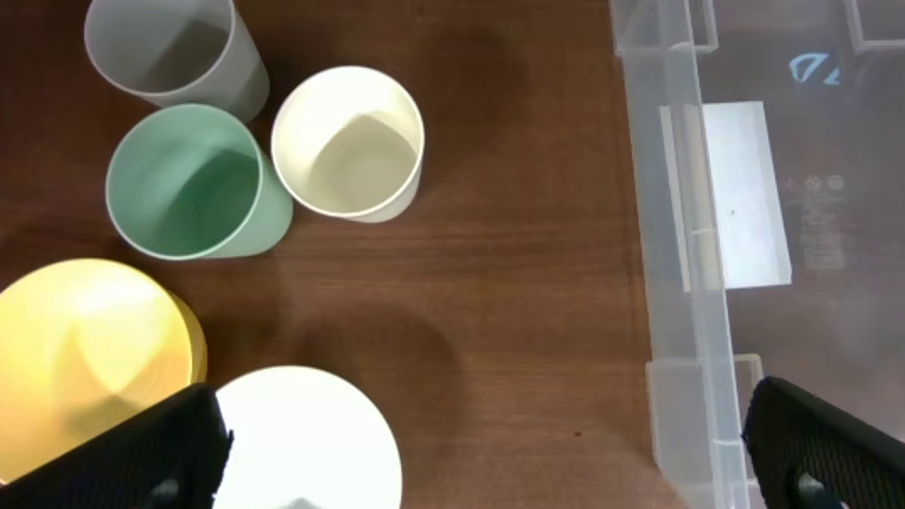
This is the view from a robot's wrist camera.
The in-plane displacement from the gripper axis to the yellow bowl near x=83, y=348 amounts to 9.7 in to the left and 5.6 in down.
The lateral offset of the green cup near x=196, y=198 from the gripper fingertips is 7.1 in to the left.
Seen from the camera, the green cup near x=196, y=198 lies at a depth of 13.0 in.
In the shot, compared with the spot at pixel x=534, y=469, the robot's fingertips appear higher.
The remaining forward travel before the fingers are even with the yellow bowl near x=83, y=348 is 7.3 in.
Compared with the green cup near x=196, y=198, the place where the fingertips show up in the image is lower.
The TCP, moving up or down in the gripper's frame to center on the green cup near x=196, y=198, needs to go 2.5 in down.
